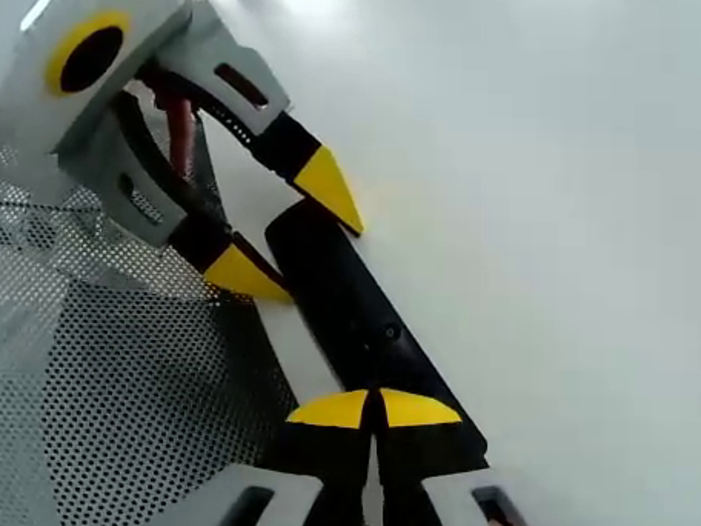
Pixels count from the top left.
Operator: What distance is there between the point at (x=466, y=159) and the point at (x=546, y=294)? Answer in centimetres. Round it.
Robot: 8 cm
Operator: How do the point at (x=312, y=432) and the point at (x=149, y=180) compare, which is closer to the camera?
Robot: The point at (x=312, y=432)
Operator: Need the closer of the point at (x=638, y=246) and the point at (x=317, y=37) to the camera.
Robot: The point at (x=638, y=246)
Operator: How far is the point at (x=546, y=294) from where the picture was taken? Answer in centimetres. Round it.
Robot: 12 cm
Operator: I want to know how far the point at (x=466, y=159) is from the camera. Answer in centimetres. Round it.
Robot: 16 cm
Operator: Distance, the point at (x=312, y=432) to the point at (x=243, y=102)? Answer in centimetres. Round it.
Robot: 12 cm
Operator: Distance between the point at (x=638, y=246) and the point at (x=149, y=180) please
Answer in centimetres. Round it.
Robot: 23 cm
